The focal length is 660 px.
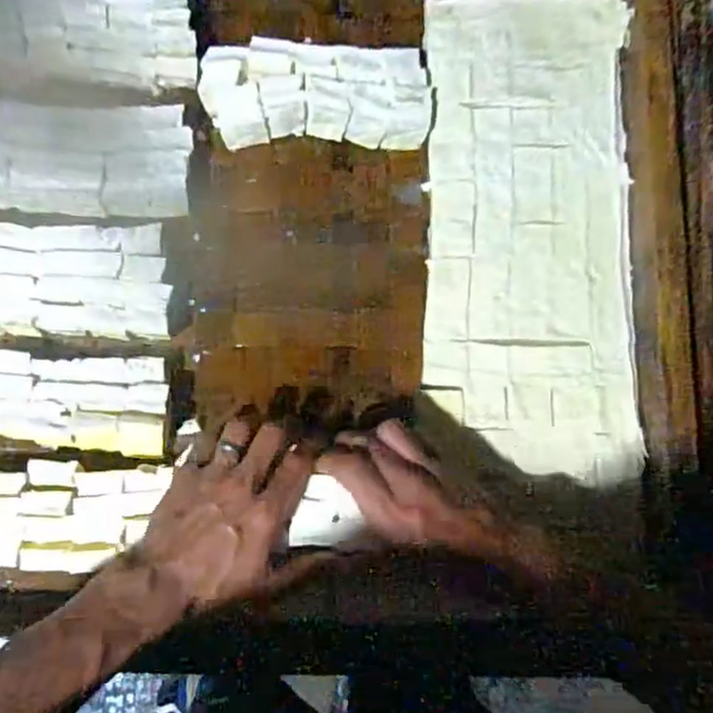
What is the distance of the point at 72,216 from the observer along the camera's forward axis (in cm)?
55.0

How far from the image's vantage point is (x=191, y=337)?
1.770 feet

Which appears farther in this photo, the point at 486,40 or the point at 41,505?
the point at 486,40

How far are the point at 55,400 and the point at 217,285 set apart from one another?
16.0cm

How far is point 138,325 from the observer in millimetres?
509

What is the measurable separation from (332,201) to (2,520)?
14.50 inches

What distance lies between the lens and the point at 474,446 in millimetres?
518

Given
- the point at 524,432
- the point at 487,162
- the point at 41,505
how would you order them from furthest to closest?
the point at 487,162, the point at 524,432, the point at 41,505

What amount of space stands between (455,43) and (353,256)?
0.663 ft

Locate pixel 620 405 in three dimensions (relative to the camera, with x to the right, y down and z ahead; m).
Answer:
(0.206, 0.040, 0.537)

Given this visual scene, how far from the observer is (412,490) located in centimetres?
43.5

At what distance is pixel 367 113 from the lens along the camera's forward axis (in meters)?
0.564

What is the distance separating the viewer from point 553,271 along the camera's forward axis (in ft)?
1.846

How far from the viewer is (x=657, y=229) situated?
1.804 ft

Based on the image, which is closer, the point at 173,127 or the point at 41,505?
the point at 41,505

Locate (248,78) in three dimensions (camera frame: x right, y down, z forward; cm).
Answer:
(-9.0, -22.4, 55.5)

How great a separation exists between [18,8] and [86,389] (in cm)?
31.2

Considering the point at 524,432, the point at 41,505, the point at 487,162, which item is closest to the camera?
the point at 41,505

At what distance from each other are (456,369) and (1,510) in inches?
14.19

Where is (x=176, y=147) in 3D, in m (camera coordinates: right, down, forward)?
(-0.147, -0.168, 0.543)

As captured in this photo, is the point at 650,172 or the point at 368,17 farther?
the point at 368,17

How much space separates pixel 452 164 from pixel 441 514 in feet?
0.988

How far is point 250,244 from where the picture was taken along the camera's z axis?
1.859 ft
